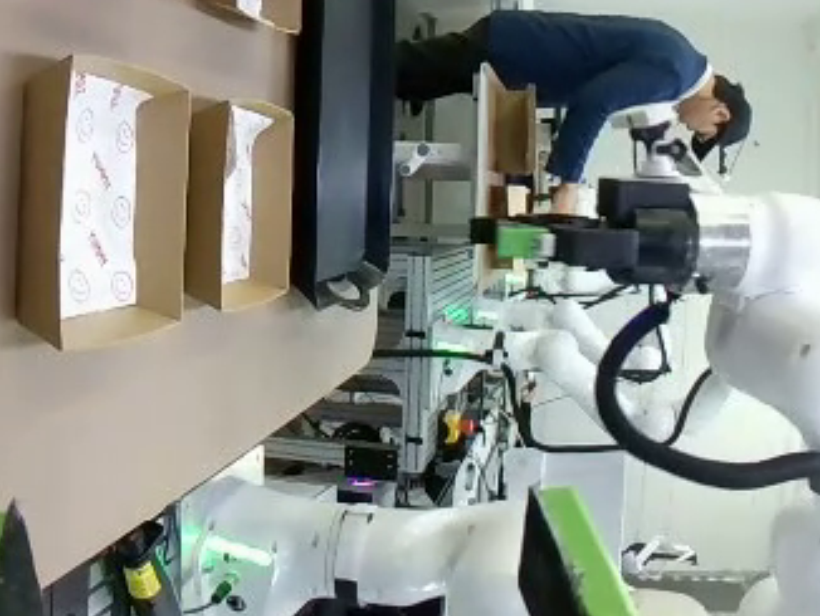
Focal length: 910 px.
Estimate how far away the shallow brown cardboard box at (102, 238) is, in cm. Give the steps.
True span ~ 15.6 cm
Opposite edges: (98, 344), (109, 60)
Span in the image = sqrt((109 - 98)**2 + (344 - 60)**2) = 284 px
Distance = focal length * true span / span in the image = 910 * 15.6 / 284 = 50.0 cm
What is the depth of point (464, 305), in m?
2.764
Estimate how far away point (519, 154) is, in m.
2.533
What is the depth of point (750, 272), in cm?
68.0
